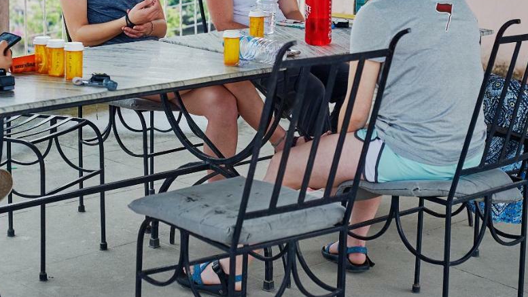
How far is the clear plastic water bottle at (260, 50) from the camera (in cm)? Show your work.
Edges: (240, 40), (280, 48)
Real size: about 13.0 cm
Apparent size = sqrt((280 - 240)^2 + (48 - 40)^2) = 41 px
Focal length: about 980 px
Distance = focal length * real size / apparent size = 980 * 13.0 / 41 = 310.7 cm
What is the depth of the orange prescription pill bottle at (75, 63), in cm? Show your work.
Edges: (73, 41), (73, 79)
Real size: about 10.7 cm
Apparent size = 79 - 41 = 38 px
Distance = focal length * real size / apparent size = 980 * 10.7 / 38 = 275.9 cm
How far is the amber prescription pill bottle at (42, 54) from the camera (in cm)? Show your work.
Edges: (42, 35), (38, 73)
Real size: about 11.0 cm
Apparent size = sqrt((42 - 38)^2 + (73 - 35)^2) = 38 px
Distance = focal length * real size / apparent size = 980 * 11.0 / 38 = 283.7 cm
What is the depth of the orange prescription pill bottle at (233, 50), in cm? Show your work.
Edges: (231, 30), (231, 66)
Real size: about 11.0 cm
Apparent size = 66 - 30 = 36 px
Distance = focal length * real size / apparent size = 980 * 11.0 / 36 = 299.4 cm
